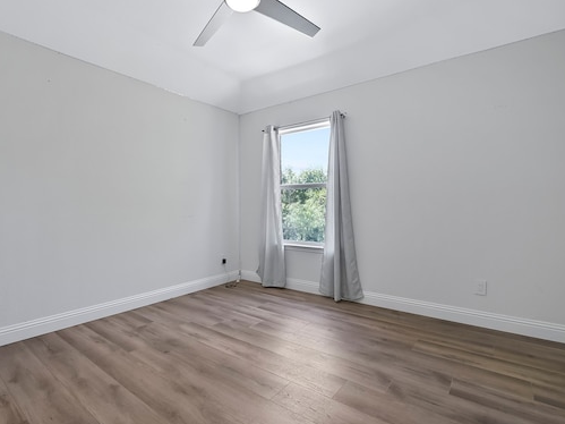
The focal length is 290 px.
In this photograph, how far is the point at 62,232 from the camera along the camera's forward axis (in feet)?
8.35

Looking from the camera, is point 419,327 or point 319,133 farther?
point 319,133

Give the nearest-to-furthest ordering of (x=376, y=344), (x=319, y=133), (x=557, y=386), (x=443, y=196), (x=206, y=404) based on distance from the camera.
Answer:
(x=206, y=404) < (x=557, y=386) < (x=376, y=344) < (x=443, y=196) < (x=319, y=133)

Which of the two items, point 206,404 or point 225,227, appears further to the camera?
point 225,227

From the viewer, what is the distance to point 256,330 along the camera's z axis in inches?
104

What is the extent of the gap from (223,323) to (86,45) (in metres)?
2.86

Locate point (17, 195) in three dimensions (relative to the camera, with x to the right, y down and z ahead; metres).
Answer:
(-2.19, -0.14, 2.27)

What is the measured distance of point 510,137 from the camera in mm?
2662

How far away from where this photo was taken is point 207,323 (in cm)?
275

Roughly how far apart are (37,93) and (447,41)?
3660 millimetres

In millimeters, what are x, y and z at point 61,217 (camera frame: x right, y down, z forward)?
(-2016, 45, 2536)

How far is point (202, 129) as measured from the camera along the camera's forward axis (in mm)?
3859

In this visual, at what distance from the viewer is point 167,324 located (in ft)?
8.85

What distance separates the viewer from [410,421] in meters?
1.56

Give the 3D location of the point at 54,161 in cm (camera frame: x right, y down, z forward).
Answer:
(-204, -45, 247)

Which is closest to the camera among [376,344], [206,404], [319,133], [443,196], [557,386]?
[206,404]

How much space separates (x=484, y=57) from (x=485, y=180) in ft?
3.62

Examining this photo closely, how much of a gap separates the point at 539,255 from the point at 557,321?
0.51 meters

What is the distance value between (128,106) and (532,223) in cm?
393

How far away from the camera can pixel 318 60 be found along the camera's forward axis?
333 cm

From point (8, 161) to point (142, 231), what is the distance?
4.36ft

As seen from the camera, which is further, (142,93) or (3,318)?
(142,93)

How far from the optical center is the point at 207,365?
6.65ft
